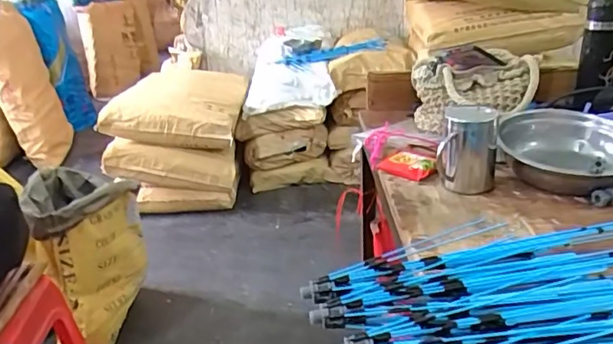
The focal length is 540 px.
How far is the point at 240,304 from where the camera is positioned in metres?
2.021

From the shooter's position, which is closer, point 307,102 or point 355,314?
point 355,314

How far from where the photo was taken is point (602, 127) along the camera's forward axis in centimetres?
90.9

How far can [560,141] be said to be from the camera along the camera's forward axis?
3.133 feet

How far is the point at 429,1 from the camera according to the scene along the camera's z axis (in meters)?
2.777

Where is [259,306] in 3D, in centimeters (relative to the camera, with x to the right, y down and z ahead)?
(-17.5, 49.9, 200.2)

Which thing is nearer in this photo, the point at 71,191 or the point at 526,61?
the point at 526,61

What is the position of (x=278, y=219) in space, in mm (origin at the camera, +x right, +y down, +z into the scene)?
(-142, 243, 2738)

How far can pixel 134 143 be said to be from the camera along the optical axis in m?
2.631

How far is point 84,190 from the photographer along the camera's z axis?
6.016 feet

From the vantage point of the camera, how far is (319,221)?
105.29 inches

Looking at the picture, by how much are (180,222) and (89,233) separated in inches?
39.61

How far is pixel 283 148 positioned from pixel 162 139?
0.694 metres

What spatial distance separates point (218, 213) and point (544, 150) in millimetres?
2012

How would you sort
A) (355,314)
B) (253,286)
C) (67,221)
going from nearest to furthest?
1. (355,314)
2. (67,221)
3. (253,286)

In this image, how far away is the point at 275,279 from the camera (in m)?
2.112

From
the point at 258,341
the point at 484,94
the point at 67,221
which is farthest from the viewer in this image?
the point at 258,341

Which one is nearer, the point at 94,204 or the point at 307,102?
the point at 94,204

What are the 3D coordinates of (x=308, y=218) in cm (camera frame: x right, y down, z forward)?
(1.0, 23.3, 271.6)

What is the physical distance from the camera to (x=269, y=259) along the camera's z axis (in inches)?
88.12

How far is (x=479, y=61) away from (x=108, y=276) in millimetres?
1294

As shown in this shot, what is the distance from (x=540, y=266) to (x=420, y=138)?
0.494 meters

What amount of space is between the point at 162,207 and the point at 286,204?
629 mm
